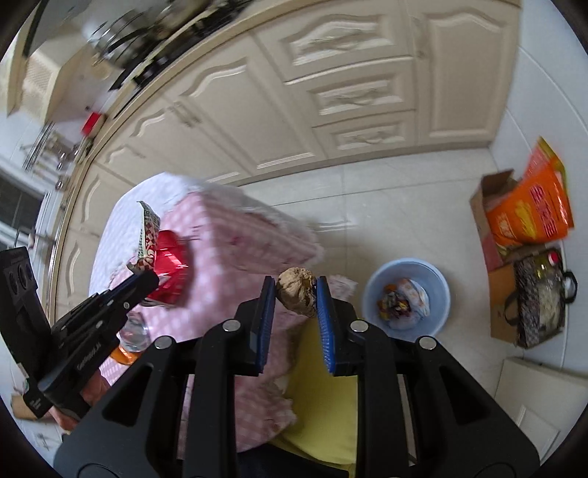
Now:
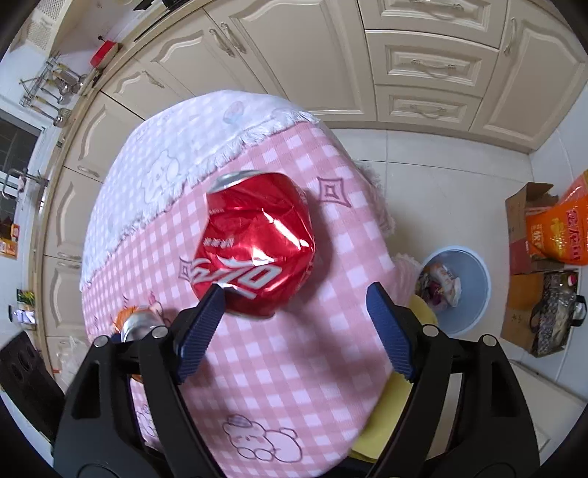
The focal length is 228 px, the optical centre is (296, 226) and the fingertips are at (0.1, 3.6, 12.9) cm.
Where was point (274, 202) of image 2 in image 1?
[165, 245]
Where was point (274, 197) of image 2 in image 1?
[164, 243]
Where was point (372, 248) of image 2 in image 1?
[209, 261]
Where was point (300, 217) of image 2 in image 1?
[175, 251]
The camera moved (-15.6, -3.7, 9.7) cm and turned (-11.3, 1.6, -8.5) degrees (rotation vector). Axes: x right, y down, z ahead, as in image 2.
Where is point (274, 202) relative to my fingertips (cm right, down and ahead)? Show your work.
Same point in image 1: (165, 245)
Lens distortion: too large to triangulate
Depth by eye: about 13.8 cm
Right of the camera = (x - centre x) * depth / focal length = (274 - 296) * 13.8 / 228 = -1.3 cm
Down from the camera = (y - centre y) * depth / focal length = (202 - 226) * 13.8 / 228 = -1.5 cm
Offset = (right, down, depth) - fingertips = (-1.3, -1.5, 13.8) - (0.1, 3.6, 12.9) = (-1.4, -5.1, 0.9) cm
If I closed now, would that point be between the fingertips? no
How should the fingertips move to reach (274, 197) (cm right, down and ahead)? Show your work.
Same point in image 1: (164, 243)
Lens distortion: too large to triangulate
Depth by eye: about 13.7 cm
Right of the camera = (x - centre x) * depth / focal length = (274 - 296) * 13.7 / 228 = -1.3 cm
Down from the camera = (y - centre y) * depth / focal length = (197 - 226) * 13.7 / 228 = -1.7 cm
Offset = (right, down, depth) - fingertips = (-1.3, -1.7, 13.7) - (0.1, 3.6, 12.9) = (-1.4, -5.3, 0.8) cm
If I closed now, would that point be between the fingertips? no
